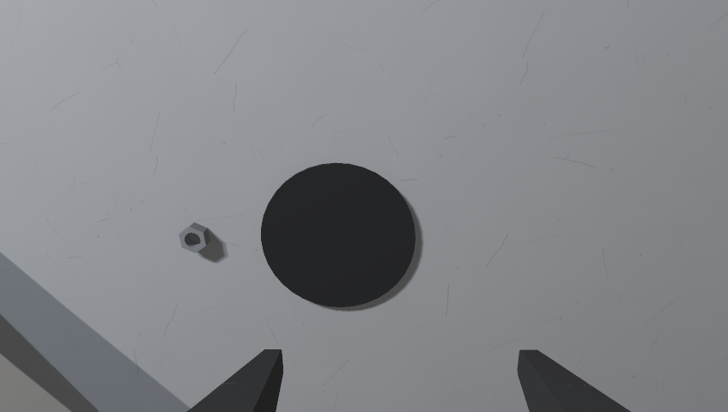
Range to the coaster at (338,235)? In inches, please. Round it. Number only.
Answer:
12
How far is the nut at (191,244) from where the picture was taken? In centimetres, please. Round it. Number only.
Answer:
31
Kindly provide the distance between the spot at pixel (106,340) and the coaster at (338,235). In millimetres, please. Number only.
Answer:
190
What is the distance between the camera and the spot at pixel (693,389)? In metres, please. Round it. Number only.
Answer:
0.35
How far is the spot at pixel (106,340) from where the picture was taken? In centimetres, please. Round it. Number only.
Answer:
35
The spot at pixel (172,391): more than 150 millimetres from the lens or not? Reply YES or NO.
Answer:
YES
